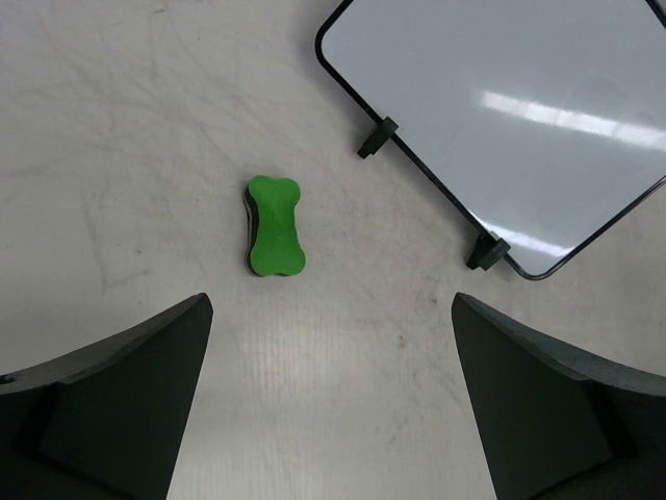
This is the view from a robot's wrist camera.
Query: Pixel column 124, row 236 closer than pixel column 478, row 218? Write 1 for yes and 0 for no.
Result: 1
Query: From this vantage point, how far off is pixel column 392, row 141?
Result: roughly 37.1 centimetres
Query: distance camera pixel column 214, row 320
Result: roughly 27.5 centimetres
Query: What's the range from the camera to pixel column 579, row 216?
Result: roughly 36.1 centimetres
